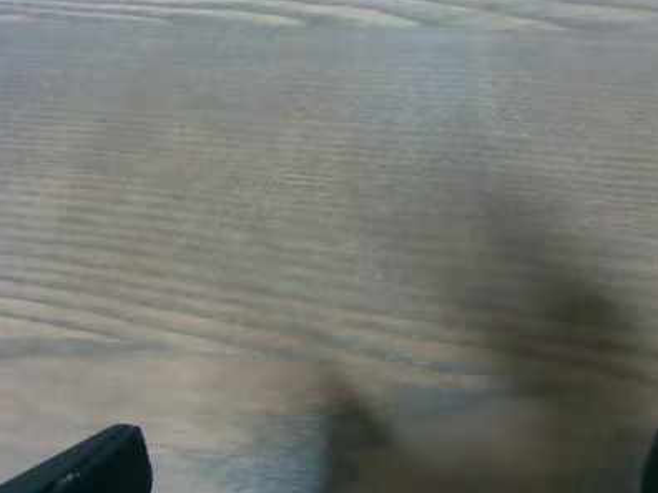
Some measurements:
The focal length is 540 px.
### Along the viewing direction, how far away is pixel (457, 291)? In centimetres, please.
19.7

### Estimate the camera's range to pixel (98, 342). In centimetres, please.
21.3

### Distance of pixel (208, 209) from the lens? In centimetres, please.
23.6

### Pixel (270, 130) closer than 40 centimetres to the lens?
Yes

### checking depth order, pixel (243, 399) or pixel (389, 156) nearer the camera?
pixel (243, 399)

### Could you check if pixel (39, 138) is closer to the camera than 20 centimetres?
No

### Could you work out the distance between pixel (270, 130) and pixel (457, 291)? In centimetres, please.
11.7

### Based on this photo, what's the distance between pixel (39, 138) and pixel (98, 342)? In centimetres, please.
12.0

